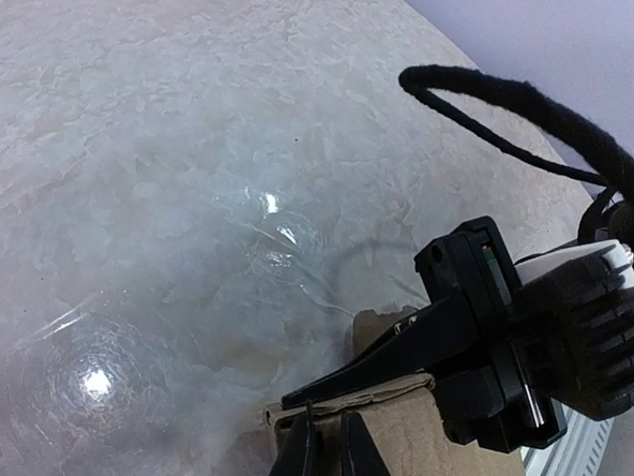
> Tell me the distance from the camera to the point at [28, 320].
0.170 m from the camera.
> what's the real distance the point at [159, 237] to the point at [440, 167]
About 0.271 m.
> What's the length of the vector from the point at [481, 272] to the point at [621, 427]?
0.399 m
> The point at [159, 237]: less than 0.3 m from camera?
Yes.
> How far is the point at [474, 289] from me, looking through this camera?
I'd say 0.128 m.
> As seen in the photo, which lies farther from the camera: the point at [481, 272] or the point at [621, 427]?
It would be the point at [621, 427].
